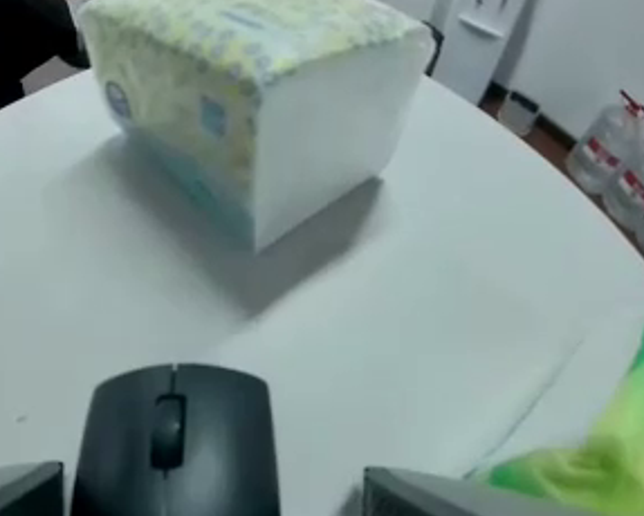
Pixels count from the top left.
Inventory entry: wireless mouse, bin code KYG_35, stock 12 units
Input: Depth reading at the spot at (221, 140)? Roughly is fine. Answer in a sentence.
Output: The spot at (221, 140) appears at a camera distance of 11cm.
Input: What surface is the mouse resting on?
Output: A white tabletop with a curved edge
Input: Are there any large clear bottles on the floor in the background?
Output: Yes, at the right
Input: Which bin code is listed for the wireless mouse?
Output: The wireless mouse is listed under bin code KYG_35.
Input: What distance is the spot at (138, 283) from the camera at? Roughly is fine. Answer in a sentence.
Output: The range from the camera to the spot at (138, 283) is 12cm.
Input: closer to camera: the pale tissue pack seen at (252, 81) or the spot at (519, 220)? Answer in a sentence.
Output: In this photo, of the pale tissue pack seen at (252, 81) and the spot at (519, 220), the one closer to the camera is the pale tissue pack seen at (252, 81).
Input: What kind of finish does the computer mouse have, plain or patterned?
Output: Plain, dark
